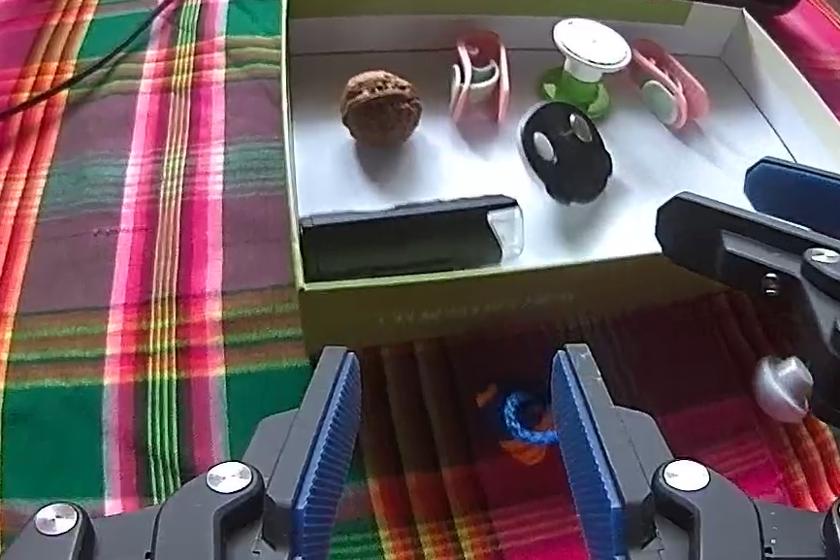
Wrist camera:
Query: Suppose the dark oblong gadget is moved to where the green-and-white spool now sits. Which way does it go in the image, left or right?
Result: Right.
Query: Suppose a robot must pull the black round case at (565,152), not push it, so it ends up further off-centre in the image. Which side of the black round case at (565,152) should the gripper hold, left or right?
Result: Right.
Query: To carry the dark oblong gadget over to the green-and-white spool, should the arm head toward the right side of the frame?
Result: Yes.
